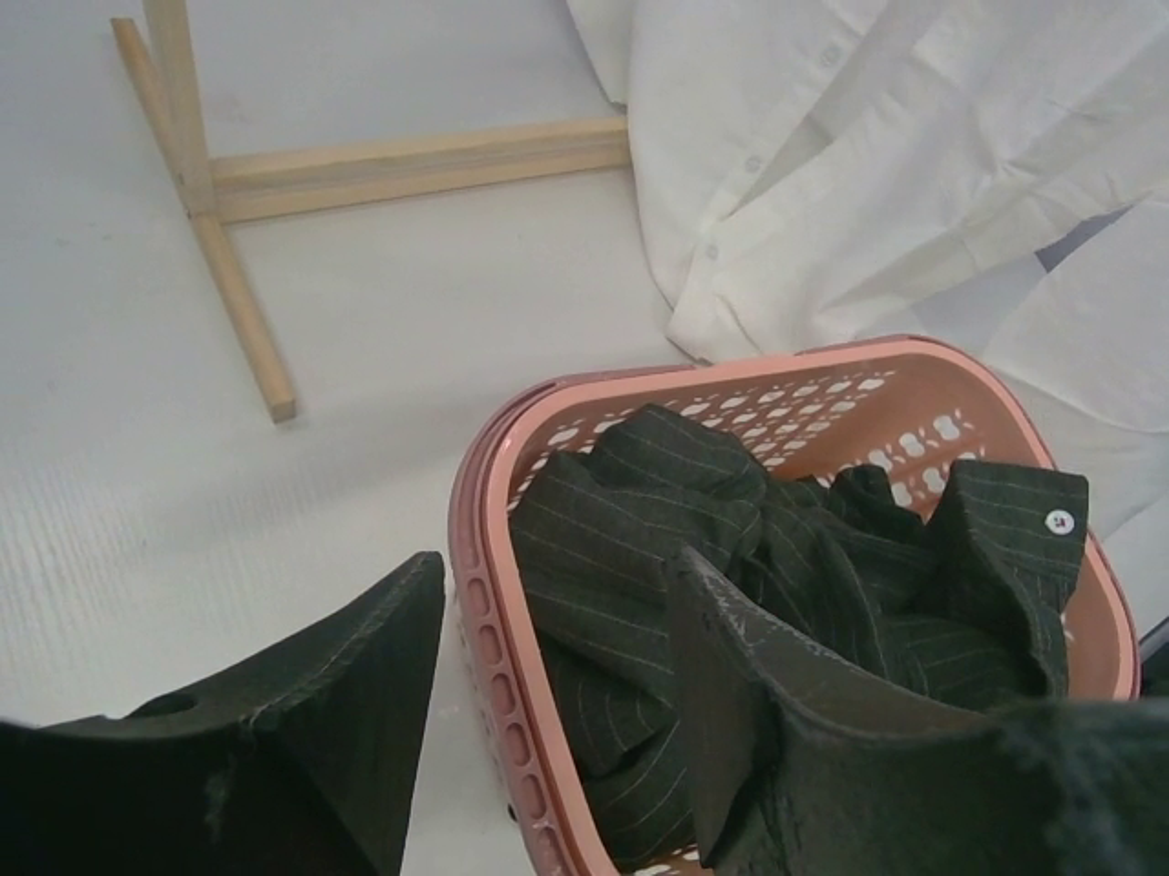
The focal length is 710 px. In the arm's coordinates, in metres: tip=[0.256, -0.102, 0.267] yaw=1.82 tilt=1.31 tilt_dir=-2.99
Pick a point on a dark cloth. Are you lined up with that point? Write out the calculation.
Dark cloth: at (943, 606)
Going straight down, the gripper lands at: (469, 638)
Offset right in the picture ≈ 0.238 m
Offset up in the picture ≈ 0.038 m
Picture right, in the arm's axes = (cos(yaw), sin(yaw)) = (cos(1.82), sin(1.82)) = (-0.247, 0.969)
Picture up, in the arm's axes = (-sin(yaw), cos(yaw)) = (-0.969, -0.247)
Move = offset right × picture right + offset up × picture up = 0.238 × (-0.247, 0.969) + 0.038 × (-0.969, -0.247) = (-0.096, 0.221) m
Goal = tip + move = (0.256, -0.102) + (-0.096, 0.221) = (0.160, 0.119) m
Length of the move = √((-0.096)² + 0.221²) = 0.241 m
Lined up (within 0.02 m)? 0.241 ≥ 0.02, so no
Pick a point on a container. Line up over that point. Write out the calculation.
Container: at (906, 406)
Going straight down, the gripper lands at: (469, 638)
Offset right in the picture ≈ 0.234 m
Offset up in the picture ≈ 0.144 m
Picture right, in the arm's axes = (cos(yaw), sin(yaw)) = (cos(1.82), sin(1.82)) = (-0.247, 0.969)
Picture up, in the arm's axes = (-sin(yaw), cos(yaw)) = (-0.969, -0.247)
Move = offset right × picture right + offset up × picture up = 0.234 × (-0.247, 0.969) + 0.144 × (-0.969, -0.247) = (-0.197, 0.191) m
Goal = tip + move = (0.256, -0.102) + (-0.197, 0.191) = (0.059, 0.089) m
Length of the move = √((-0.197)² + 0.191²) = 0.274 m
Lined up already (within 0.02 m)? 0.274 ≥ 0.02, so no
